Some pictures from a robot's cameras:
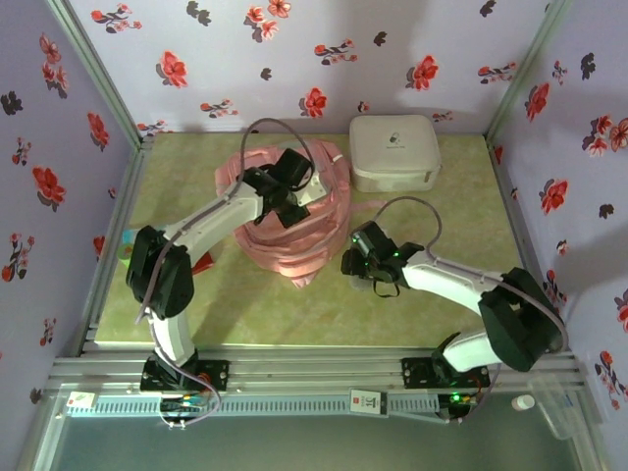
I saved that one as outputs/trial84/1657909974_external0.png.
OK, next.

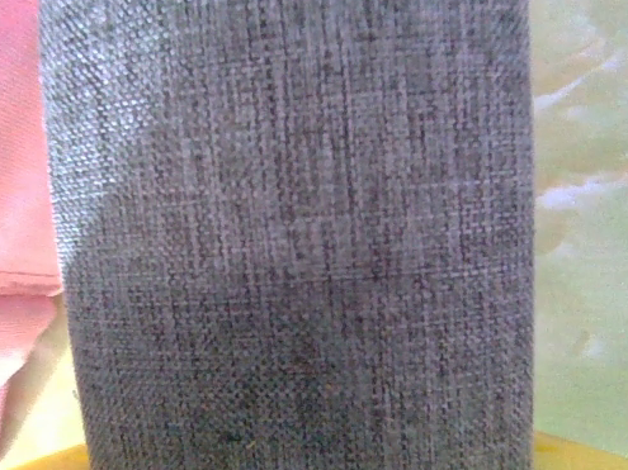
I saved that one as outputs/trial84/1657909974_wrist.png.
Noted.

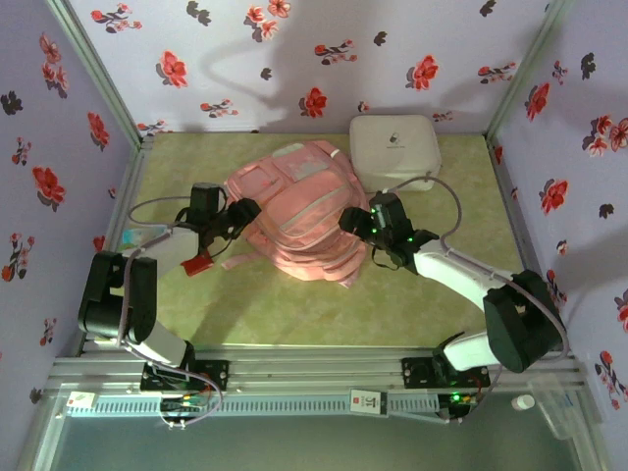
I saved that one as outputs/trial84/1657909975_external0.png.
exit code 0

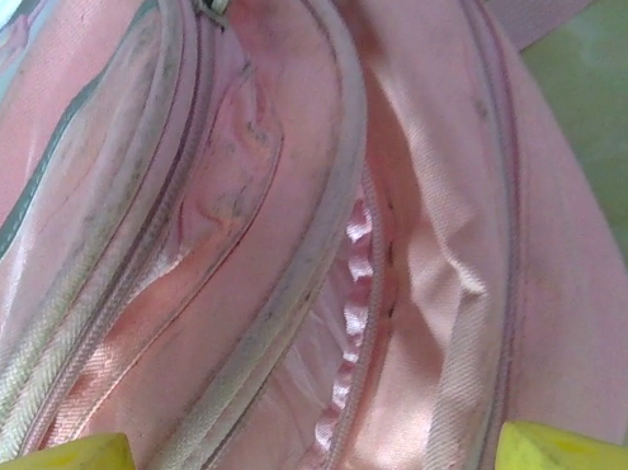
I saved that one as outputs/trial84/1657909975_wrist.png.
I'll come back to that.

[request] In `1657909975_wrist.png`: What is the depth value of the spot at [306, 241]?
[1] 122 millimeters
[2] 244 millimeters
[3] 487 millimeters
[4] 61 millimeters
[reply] 1
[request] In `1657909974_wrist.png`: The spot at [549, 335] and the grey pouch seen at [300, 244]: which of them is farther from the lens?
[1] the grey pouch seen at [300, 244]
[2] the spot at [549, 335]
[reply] 2
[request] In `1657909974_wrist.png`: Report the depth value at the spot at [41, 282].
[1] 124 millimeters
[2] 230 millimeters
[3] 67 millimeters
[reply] 1
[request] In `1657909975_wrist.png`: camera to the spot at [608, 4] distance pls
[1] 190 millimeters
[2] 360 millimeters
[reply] 1
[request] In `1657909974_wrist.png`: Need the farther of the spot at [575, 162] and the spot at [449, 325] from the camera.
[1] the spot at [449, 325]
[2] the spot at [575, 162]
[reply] 2
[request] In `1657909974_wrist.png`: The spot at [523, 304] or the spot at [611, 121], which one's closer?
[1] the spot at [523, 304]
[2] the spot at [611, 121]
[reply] 1
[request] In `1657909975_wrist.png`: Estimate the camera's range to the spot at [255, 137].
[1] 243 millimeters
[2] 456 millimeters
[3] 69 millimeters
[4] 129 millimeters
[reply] 4
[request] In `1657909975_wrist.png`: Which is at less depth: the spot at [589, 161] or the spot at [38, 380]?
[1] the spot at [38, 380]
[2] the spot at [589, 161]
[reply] 1
